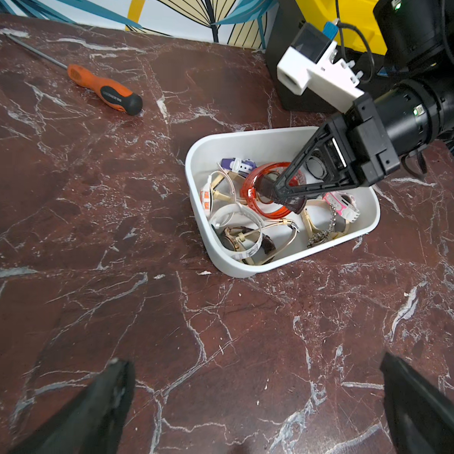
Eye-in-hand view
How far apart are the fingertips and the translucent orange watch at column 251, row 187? around 22.8 centimeters
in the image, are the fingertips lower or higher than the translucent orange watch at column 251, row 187 lower
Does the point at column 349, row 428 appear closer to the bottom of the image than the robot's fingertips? yes
